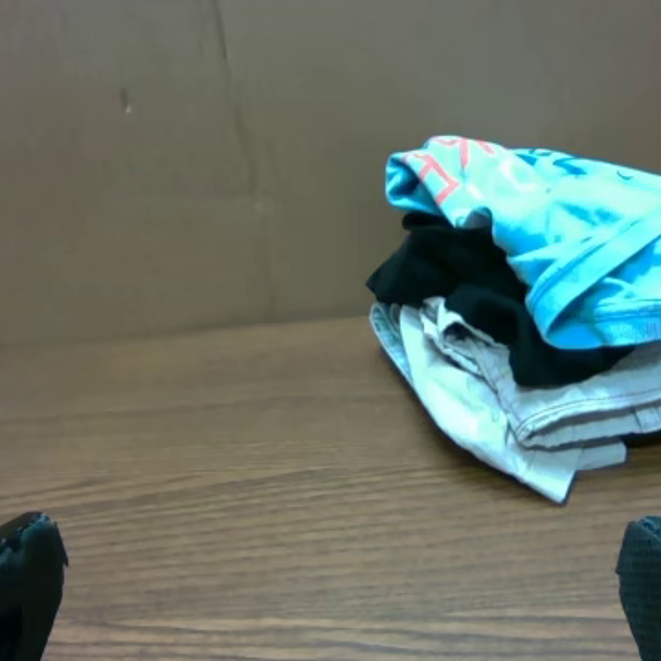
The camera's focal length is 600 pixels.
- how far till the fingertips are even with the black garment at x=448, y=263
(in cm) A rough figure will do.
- Something like 34 centimetres.
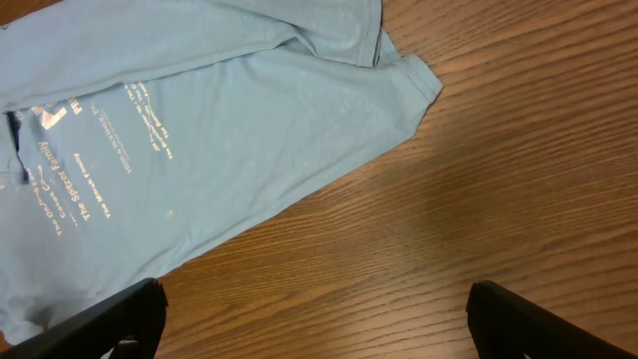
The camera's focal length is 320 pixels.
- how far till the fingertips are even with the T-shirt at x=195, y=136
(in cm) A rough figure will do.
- Something like 25 centimetres.
